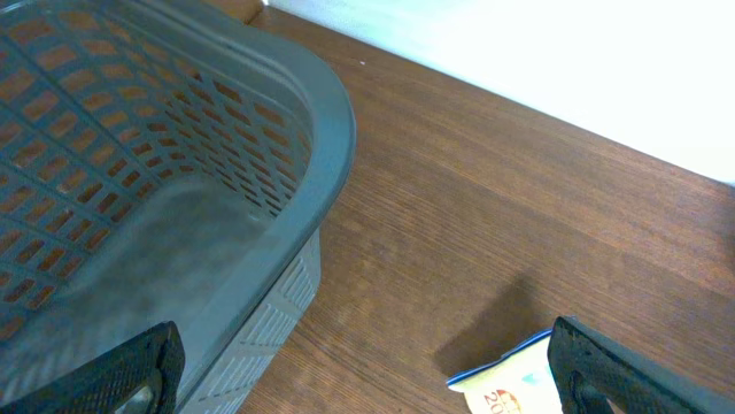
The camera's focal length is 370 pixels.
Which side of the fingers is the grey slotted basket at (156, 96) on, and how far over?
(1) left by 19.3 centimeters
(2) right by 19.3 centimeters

(1)

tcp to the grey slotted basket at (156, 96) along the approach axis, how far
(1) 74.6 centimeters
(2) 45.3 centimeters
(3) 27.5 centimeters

(3)

